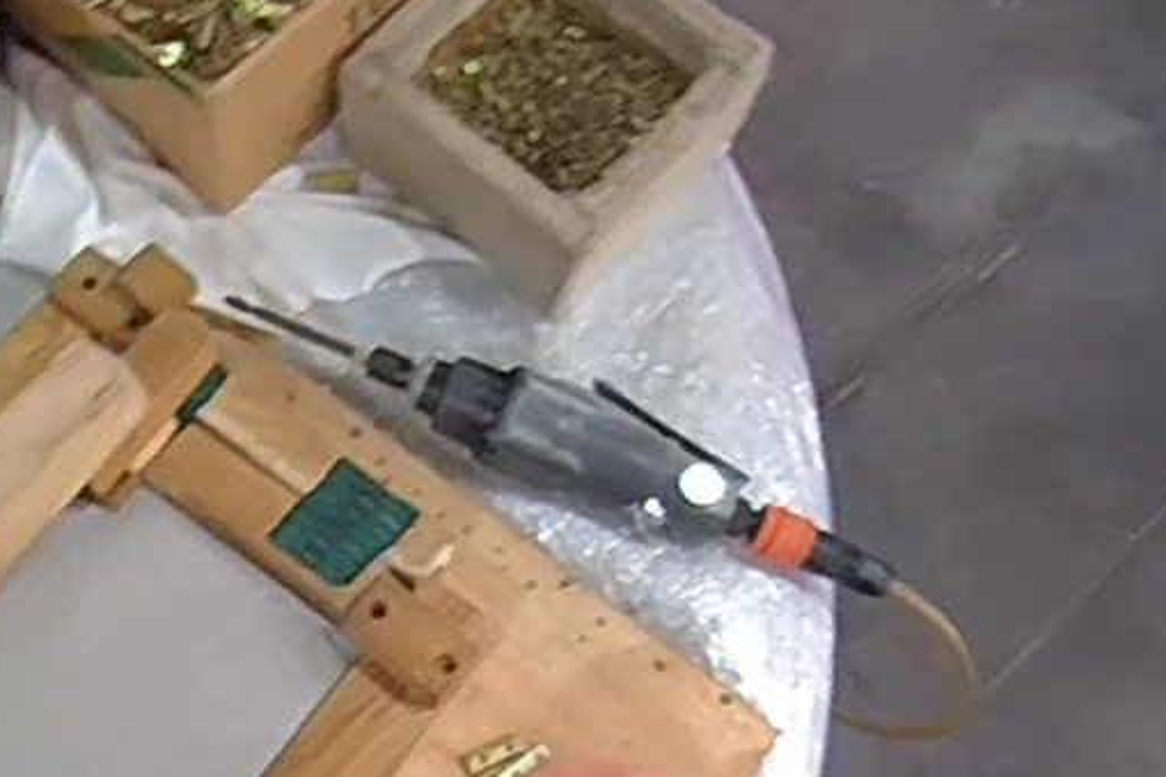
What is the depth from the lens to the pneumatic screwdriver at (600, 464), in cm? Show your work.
Edge pixels: (221, 303), (866, 551)
Real span across the line of sight: about 35.5 cm
Span in the image = sqrt((866 - 221)^2 + (551 - 303)^2) = 691 px
Focal length: about 1390 px
Distance = focal length * real span / span in the image = 1390 * 35.5 / 691 = 71.4 cm
